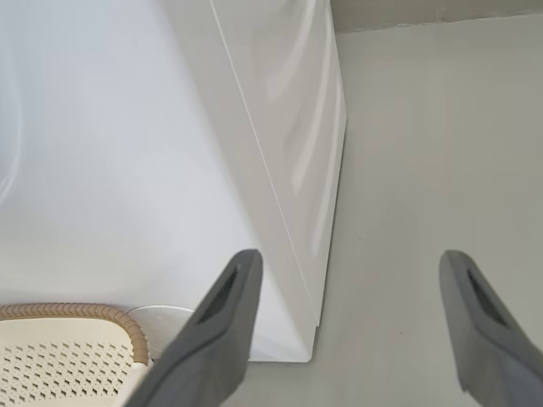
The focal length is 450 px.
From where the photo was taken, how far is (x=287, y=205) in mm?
374

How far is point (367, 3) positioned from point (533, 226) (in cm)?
65.0

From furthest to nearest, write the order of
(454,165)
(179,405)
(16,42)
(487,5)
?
1. (487,5)
2. (454,165)
3. (16,42)
4. (179,405)

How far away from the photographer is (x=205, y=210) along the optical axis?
0.962 ft

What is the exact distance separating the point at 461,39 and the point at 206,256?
78.4 centimetres

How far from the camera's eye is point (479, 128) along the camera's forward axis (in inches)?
26.30

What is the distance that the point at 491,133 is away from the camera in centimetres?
65.5

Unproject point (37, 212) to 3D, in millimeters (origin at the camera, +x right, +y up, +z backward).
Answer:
(-157, -7, -327)

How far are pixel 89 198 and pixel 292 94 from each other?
19.3cm

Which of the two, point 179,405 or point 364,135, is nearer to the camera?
point 179,405

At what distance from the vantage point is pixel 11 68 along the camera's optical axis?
247 mm

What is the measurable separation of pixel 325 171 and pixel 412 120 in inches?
10.30

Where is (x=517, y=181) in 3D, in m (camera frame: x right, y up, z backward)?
(0.333, 0.031, -0.574)

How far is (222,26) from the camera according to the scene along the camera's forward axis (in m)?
0.261

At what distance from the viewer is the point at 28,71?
241 millimetres

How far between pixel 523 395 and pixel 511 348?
0.010 meters

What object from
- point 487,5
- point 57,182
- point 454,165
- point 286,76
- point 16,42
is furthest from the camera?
point 487,5

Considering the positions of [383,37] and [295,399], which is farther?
[383,37]

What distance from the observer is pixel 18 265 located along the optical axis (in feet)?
1.262

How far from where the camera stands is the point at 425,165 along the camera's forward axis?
2.099ft

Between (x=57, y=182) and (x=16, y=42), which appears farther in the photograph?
(x=57, y=182)

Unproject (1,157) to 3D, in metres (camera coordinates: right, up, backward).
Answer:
(-0.172, 0.029, -0.312)

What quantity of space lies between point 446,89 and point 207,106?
2.090 feet
